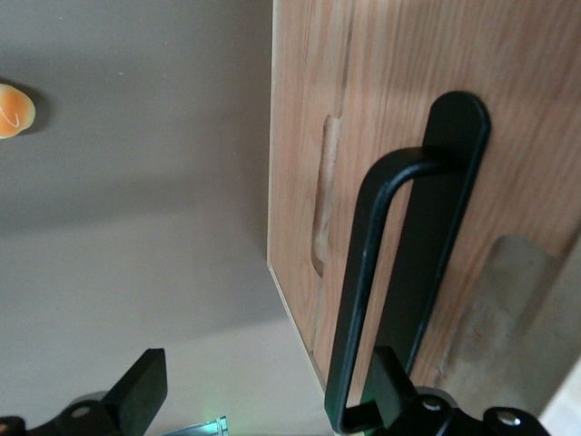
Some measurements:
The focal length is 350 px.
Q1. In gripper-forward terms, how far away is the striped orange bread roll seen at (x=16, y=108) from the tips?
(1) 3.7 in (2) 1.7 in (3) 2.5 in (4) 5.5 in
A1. (4)

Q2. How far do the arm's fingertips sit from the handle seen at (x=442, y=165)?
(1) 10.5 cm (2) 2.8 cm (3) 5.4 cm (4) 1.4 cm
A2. (1)

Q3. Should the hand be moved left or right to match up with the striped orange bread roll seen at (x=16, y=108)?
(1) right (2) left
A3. (2)

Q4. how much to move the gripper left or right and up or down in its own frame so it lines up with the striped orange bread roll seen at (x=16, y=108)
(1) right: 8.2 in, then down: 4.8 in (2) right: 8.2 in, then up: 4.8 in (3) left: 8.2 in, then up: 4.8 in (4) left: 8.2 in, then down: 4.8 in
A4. (3)

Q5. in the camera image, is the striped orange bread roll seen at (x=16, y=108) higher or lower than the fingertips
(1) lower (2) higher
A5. (2)

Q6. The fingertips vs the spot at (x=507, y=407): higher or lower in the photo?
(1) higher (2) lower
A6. (1)

